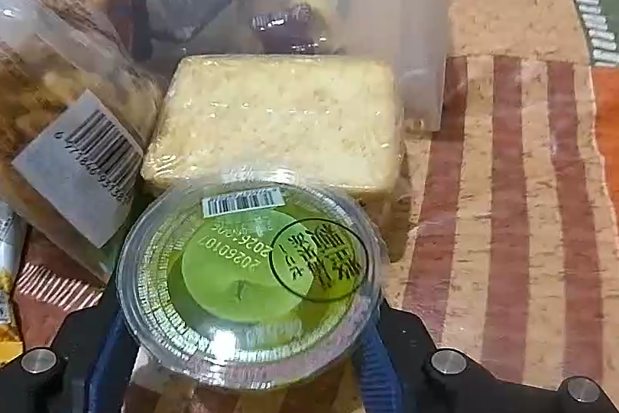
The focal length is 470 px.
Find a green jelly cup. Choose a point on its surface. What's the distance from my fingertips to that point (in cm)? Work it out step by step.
Where the fingertips would meet: pixel (243, 288), depth ≈ 12.9 cm
Green jelly cup: pixel (246, 283), depth ≈ 9.6 cm
Ahead = object depth - fingertip depth = 9.6 - 12.9 = -3.3 cm
Right of the fingertips ≈ 0.0 cm
Down from the fingertips ≈ -1.0 cm
Total distance = sqrt(ahead^2 + right^2 + down^2) = sqrt((-3.3)^2 + 0.0^2 + (-1.0)^2) = 3.4 cm
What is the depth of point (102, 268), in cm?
13.6
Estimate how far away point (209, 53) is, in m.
0.165
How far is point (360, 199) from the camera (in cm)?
11.7
